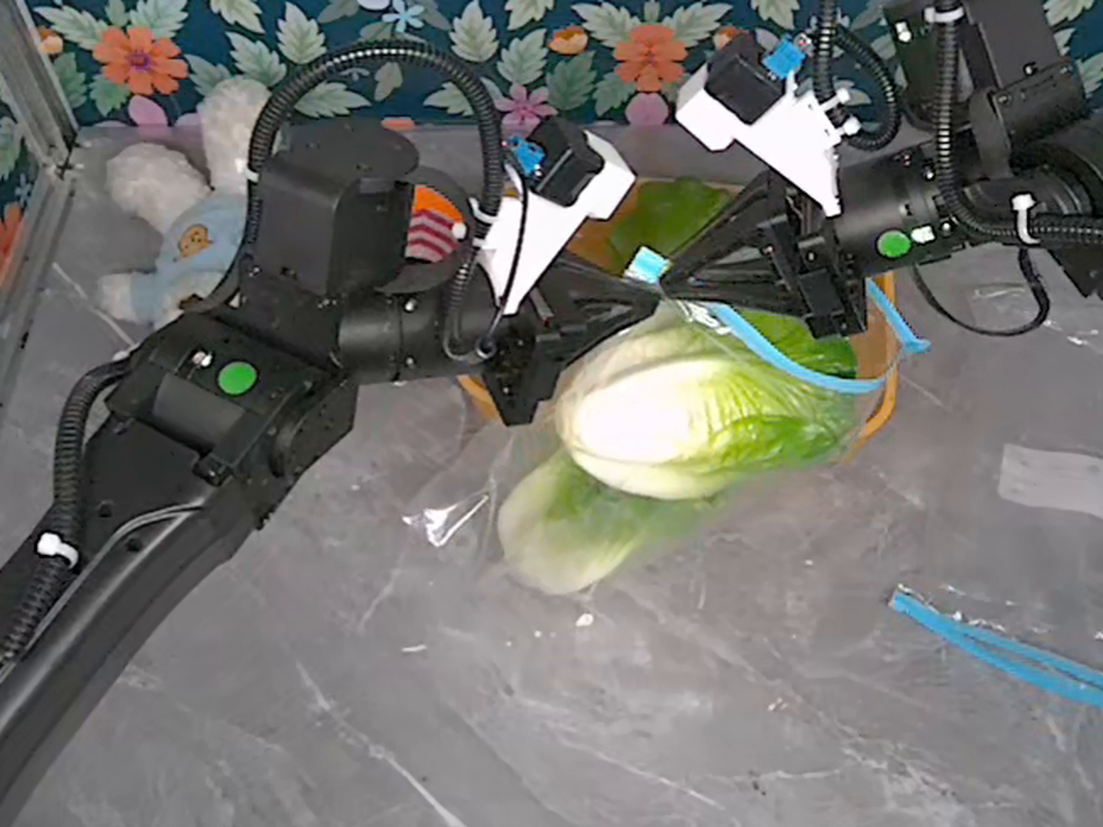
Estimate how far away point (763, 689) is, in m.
0.88
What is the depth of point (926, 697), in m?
0.88
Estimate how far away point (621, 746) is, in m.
0.86
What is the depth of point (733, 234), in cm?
62.0
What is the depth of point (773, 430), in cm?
72.7
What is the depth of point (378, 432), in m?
1.01
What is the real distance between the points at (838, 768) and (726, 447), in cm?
28.6
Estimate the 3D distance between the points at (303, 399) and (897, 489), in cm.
60.6
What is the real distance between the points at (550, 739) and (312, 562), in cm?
22.8
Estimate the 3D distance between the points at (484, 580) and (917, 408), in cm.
38.6
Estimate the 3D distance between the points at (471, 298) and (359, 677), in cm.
42.4
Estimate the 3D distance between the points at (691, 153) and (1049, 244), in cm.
17.0
